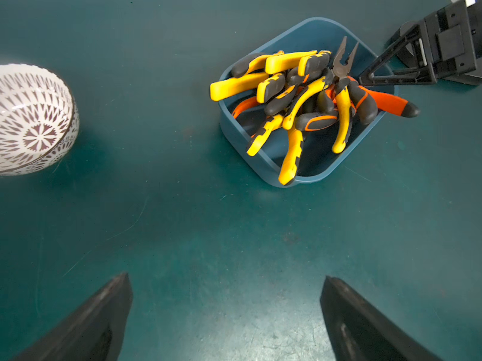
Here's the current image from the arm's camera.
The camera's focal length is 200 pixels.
What is the distance between the camera and the white patterned bowl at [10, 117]? In millimeters, please.
=> Approx. 228 mm.
how much to nudge the hand left or right for the white patterned bowl
In millimeters, please.
=> Left: 244 mm.
How far up or down in the gripper frame must the TCP shift to be aligned with the white patterned bowl? In millimeters, please.
=> Up: 39 mm.
